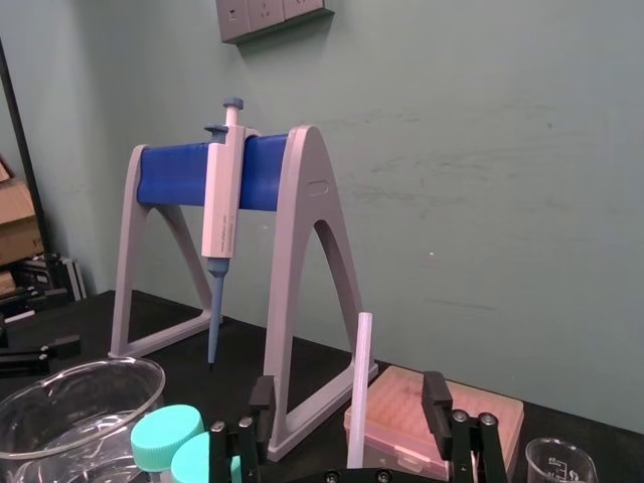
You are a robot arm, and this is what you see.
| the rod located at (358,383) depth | 7.5 inches. |
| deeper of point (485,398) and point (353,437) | Point (485,398). |
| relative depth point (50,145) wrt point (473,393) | 44.0 inches. |
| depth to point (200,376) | 18.5 inches. |
